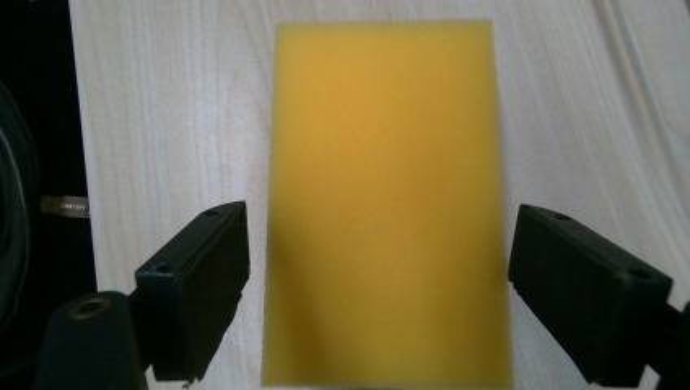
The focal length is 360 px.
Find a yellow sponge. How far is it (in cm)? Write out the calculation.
Position in the image: (386, 294)
Edge pixels: (269, 204), (500, 204)
Size in the image = 500 - 269 = 231 px
True size ≈ 5.7 cm
Distance = focal length · true size / size in the image = 360 · 5.7 / 231 = 8.9 cm
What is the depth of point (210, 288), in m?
0.07
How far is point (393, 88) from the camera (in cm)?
9.9
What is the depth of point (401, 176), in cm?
8.7
